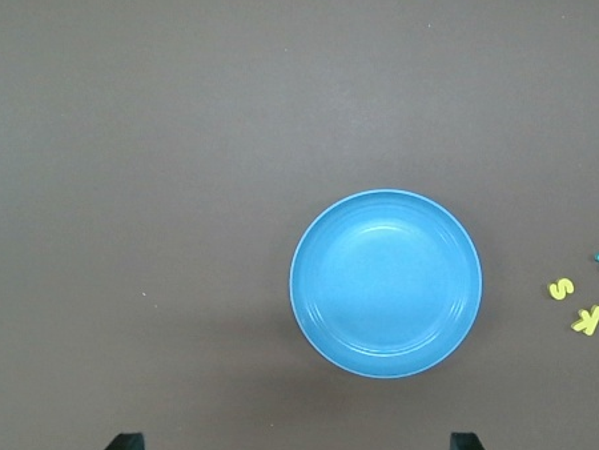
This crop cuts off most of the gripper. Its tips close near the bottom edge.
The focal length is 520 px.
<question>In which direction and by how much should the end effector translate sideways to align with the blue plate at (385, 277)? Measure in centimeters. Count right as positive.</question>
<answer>+6.7</answer>
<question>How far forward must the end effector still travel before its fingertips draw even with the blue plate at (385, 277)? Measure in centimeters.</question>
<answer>38.6</answer>
